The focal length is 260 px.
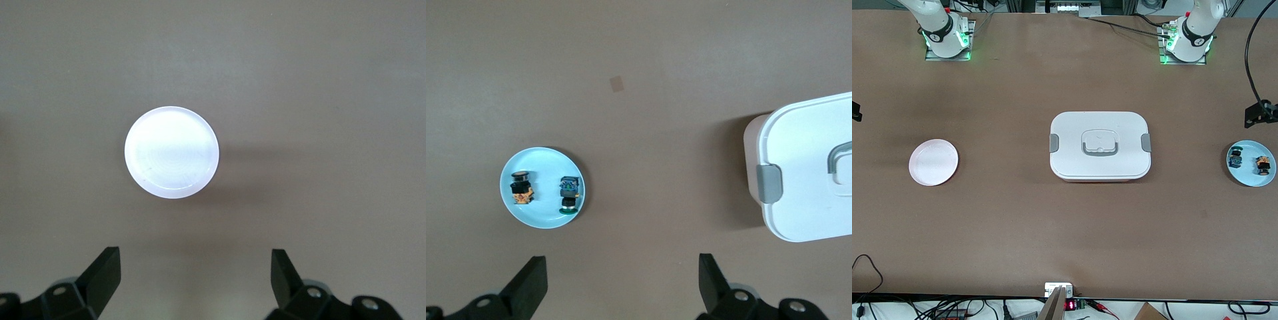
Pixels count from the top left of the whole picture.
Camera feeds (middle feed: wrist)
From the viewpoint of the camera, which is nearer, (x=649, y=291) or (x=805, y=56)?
(x=805, y=56)

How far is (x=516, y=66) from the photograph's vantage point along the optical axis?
0.521m

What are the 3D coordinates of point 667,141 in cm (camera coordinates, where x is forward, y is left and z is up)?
(55.1, -5.7, 4.5)

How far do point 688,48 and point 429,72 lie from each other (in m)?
0.531

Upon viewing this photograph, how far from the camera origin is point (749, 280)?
0.619 m

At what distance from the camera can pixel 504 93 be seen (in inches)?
20.95

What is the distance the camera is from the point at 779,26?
0.504 metres

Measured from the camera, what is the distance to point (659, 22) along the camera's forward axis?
50.4 centimetres

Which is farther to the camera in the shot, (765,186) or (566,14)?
(566,14)

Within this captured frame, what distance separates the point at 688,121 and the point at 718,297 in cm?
45.9

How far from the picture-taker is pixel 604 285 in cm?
62.1

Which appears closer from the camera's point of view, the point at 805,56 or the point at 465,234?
the point at 805,56

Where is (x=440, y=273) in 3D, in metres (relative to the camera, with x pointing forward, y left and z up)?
(0.616, 0.482, -0.265)

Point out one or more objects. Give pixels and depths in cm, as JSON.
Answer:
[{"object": "orange switch", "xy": [522, 190], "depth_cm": 54.3}, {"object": "white box", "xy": [805, 173], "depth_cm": 41.0}, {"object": "light blue plate", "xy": [547, 172], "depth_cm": 56.4}]

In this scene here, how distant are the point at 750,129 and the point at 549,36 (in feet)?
1.421

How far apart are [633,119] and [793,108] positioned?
292 millimetres

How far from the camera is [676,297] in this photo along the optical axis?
62.8 cm

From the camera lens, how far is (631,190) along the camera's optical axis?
0.574 metres
